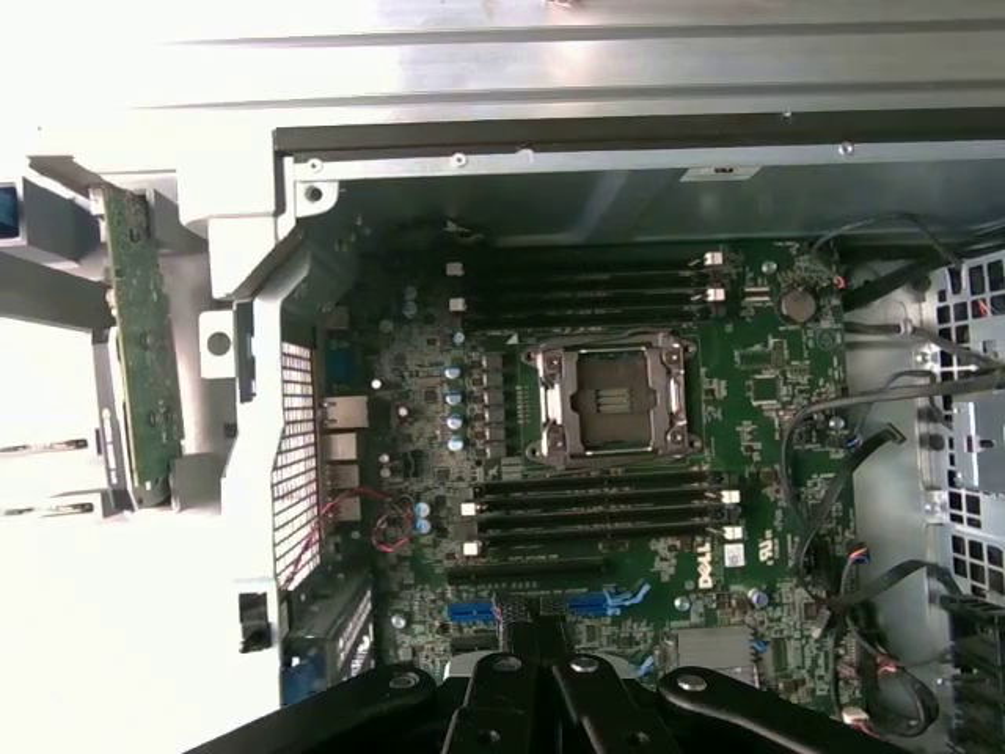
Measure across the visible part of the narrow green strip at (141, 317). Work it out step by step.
Physical size ≈ 16.3 cm
Endpoints: (127, 190), (162, 504)
Size in the image = √((162 - 127)² + (504 - 190)²) = 316 px
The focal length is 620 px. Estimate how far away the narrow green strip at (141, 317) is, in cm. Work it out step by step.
Depth = focal length × physical size / size in the image = 620 × 16.3 / 316 = 32.0 cm
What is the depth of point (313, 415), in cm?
32.1
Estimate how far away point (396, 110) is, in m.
0.384
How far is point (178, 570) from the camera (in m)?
0.368
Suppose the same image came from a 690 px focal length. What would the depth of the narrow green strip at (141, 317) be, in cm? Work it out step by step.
Depth = focal length × physical size / size in the image = 690 × 16.3 / 316 = 35.6 cm
